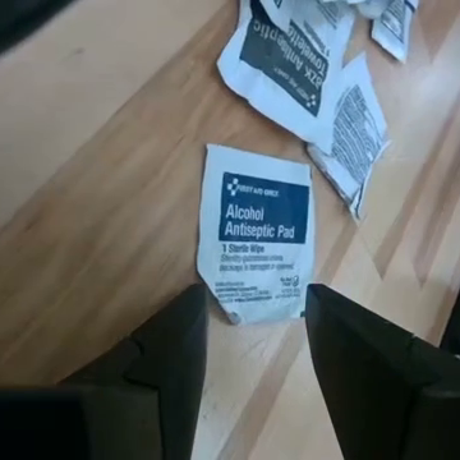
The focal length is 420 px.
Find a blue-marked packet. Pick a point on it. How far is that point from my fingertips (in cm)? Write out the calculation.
Where the fingertips would meet: at (259, 306), depth ≈ 11.0 cm
Blue-marked packet: at (257, 212), depth ≈ 10.0 cm
Ahead = object depth - fingertip depth = 10.0 - 11.0 = -1.0 cm
Right of the fingertips ≈ -0.1 cm
Down from the fingertips ≈ -2.4 cm
Total distance = √(ahead² + right² + down²) = √((-1.0)² + (-0.1)² + (-2.4)²) = 2.6 cm
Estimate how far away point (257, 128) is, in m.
0.10
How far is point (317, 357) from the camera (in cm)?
9.6
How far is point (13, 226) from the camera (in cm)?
6.0
